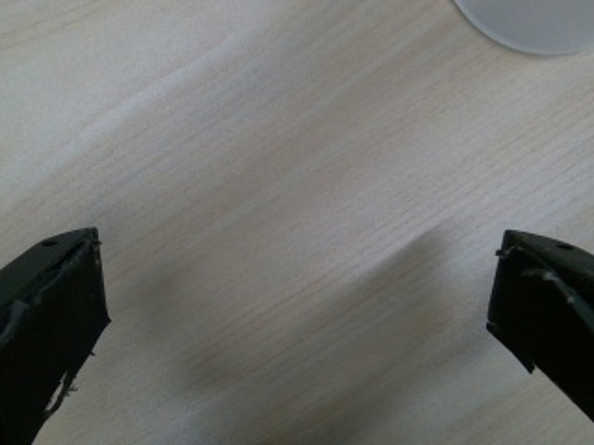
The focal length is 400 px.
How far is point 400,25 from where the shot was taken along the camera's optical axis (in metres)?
0.119

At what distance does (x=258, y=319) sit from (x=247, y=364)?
13mm

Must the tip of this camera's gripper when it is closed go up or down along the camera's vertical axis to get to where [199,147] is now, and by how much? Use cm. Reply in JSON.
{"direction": "up", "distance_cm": 2.9}

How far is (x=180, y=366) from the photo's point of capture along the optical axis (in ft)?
0.361

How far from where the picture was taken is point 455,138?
0.119 meters

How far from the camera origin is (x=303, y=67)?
4.59 inches

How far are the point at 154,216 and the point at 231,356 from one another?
4.5cm

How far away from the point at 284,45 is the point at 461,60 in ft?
0.167

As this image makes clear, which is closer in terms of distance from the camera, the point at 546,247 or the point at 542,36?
the point at 546,247

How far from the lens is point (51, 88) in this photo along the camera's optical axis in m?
0.110

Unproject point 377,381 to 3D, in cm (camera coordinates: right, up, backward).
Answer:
(2.2, -4.4, -11.4)

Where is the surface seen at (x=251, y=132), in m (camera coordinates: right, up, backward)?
(-0.013, 0.026, -0.115)

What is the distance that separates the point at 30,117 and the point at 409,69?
11.0 cm

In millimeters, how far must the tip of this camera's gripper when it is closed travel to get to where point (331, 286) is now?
15

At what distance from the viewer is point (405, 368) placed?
0.115m

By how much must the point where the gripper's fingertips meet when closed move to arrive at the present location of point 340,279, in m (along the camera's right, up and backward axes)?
(0.013, -0.008, -0.001)

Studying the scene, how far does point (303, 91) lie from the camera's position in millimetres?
116

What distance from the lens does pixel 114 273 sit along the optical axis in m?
0.110

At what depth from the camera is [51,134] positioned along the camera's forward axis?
11.0cm

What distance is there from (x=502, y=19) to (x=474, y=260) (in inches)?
2.76

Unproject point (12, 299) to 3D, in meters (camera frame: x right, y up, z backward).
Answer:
(-0.046, -0.012, -0.060)

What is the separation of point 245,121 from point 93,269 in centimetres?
5.8

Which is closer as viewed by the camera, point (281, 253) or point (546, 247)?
point (546, 247)

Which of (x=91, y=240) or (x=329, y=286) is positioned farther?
(x=329, y=286)

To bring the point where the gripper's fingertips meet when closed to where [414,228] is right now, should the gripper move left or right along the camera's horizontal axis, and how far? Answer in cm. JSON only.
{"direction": "right", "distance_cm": 3.4}
